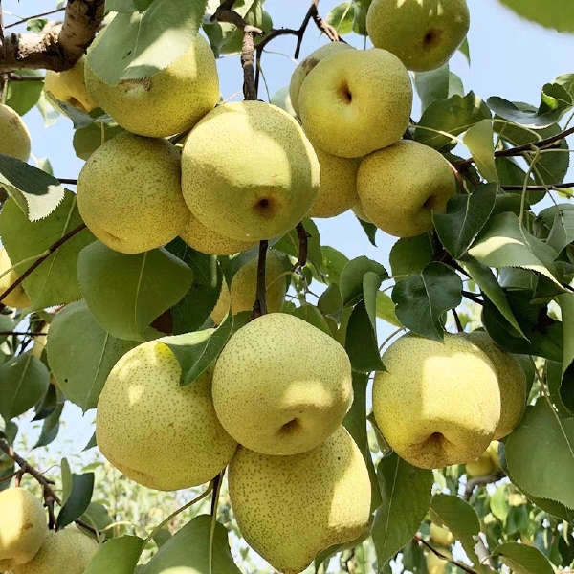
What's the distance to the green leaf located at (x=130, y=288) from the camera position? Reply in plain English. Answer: Estimated at 0.728 metres.
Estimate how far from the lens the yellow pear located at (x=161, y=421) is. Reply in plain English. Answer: I'd say 0.611 metres.
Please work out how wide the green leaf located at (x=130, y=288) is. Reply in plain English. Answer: About 0.068 metres.
